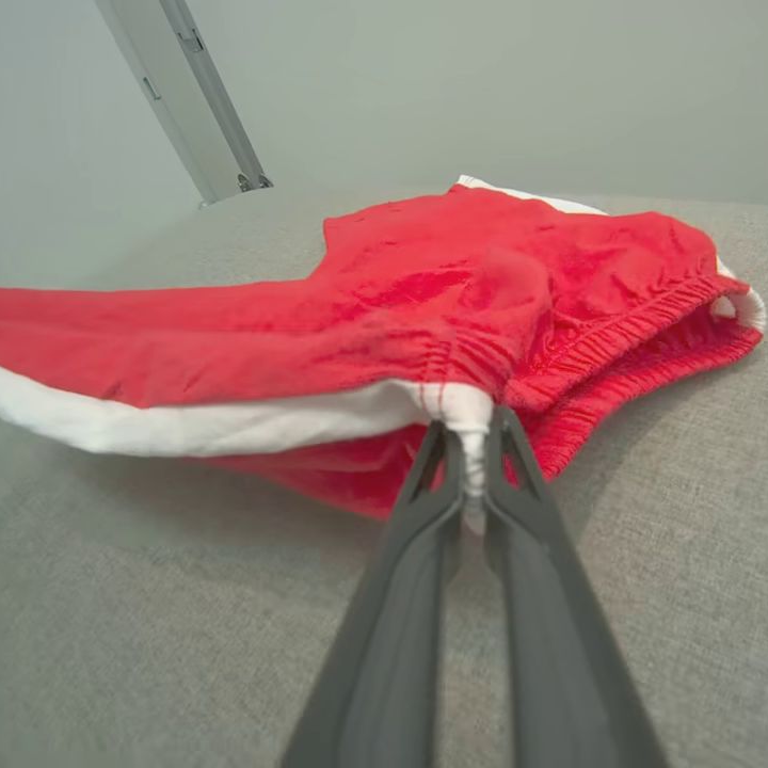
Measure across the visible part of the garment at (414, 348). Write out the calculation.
Actual span ≈ 27.6 cm
Edge pixels: (5, 419), (750, 290)
Span in pixels = √((750 − 5)² + (419 − 290)²) = 756 px
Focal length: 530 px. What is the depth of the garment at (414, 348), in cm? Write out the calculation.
Distance from the camera = focal length × actual span / span in pixels = 530 × 27.6 / 756 = 19.3 cm
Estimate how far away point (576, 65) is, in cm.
62.8
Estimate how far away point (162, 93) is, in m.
0.928
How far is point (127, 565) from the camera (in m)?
0.231
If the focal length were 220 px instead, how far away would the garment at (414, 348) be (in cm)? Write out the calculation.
Distance from the camera = focal length × actual span / span in pixels = 220 × 27.6 / 756 = 8.0 cm
